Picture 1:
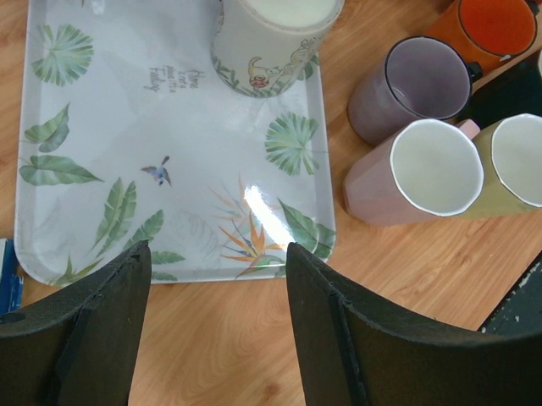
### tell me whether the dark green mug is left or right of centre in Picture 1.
right

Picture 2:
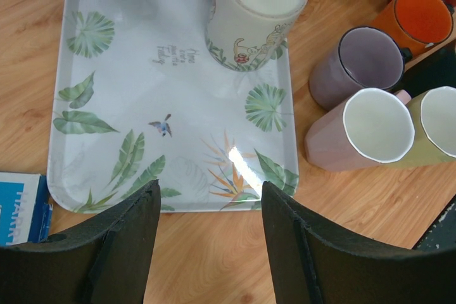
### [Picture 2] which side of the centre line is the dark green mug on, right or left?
right

